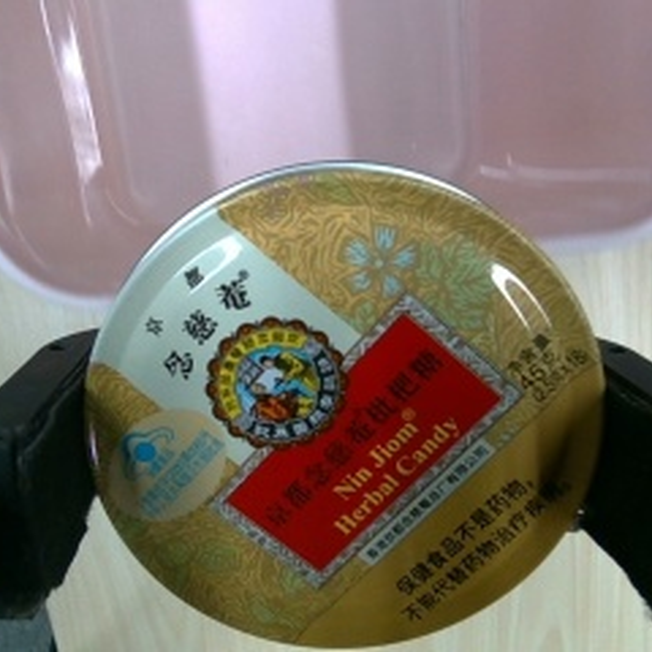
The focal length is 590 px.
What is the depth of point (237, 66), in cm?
23.1
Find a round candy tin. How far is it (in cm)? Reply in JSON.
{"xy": [343, 376], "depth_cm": 6.9}
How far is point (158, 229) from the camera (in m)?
0.24
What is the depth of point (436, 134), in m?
0.24
